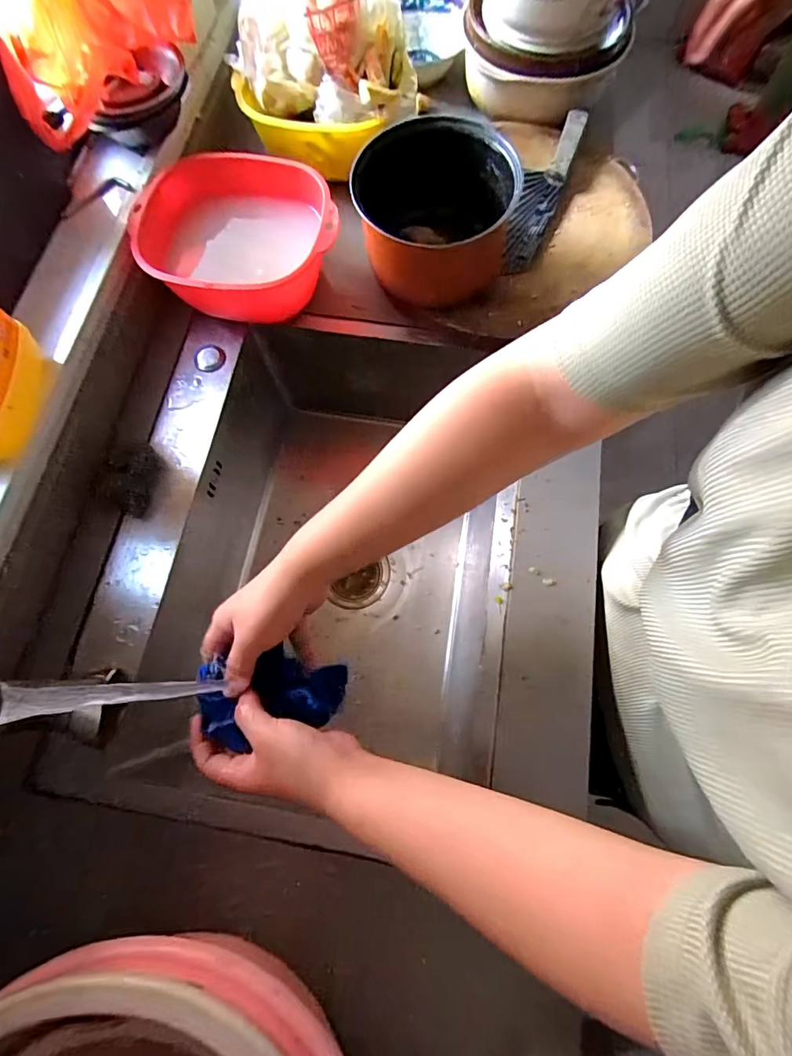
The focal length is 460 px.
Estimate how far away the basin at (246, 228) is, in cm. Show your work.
Edges: (127, 229), (339, 229)
Real size ≈ 27.2 cm
Apparent size = 339 - 127 = 212 px
Distance = focal length · real size / apparent size = 460 · 27.2 / 212 = 59.0 cm
